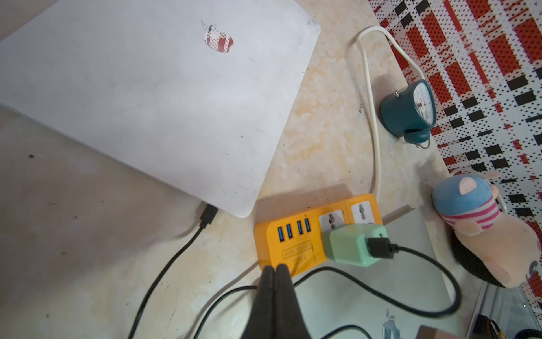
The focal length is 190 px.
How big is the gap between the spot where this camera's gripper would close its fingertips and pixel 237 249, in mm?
98

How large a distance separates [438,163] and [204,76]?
0.483m

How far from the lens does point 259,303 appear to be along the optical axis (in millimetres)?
70

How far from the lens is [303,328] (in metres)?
0.060

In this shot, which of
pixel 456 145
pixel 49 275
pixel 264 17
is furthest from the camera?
pixel 456 145

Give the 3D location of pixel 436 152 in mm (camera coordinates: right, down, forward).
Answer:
(358, -32, 416)

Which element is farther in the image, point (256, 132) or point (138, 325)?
point (256, 132)

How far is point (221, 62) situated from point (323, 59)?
0.181 metres

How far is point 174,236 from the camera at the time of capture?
162 mm

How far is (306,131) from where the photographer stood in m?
0.258

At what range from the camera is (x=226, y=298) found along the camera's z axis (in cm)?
17.0

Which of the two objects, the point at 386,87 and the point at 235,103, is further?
the point at 386,87

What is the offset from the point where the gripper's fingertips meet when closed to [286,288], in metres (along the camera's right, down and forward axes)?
(0.005, -0.005, -0.019)

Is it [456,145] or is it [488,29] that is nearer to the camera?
[488,29]

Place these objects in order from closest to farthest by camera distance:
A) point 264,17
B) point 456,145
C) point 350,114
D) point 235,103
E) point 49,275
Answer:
1. point 49,275
2. point 235,103
3. point 264,17
4. point 350,114
5. point 456,145

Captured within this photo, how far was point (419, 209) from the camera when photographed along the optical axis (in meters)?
0.317

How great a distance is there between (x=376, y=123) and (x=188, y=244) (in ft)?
1.057

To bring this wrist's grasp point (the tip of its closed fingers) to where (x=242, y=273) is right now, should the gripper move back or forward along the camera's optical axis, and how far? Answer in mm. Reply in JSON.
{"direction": "forward", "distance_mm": 85}

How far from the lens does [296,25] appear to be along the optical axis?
275mm

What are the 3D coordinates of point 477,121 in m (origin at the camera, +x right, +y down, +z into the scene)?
(0.450, -0.095, 0.418)

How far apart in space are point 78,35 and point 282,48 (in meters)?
0.202

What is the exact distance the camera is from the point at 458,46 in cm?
40.5

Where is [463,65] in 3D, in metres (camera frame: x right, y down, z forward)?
(0.409, -0.205, 0.408)

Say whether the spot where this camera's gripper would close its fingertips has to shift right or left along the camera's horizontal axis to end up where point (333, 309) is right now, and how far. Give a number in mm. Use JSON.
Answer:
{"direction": "right", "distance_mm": 63}

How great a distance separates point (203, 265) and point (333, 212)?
5.46 inches

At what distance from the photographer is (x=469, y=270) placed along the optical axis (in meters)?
0.336

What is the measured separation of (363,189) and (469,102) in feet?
1.197
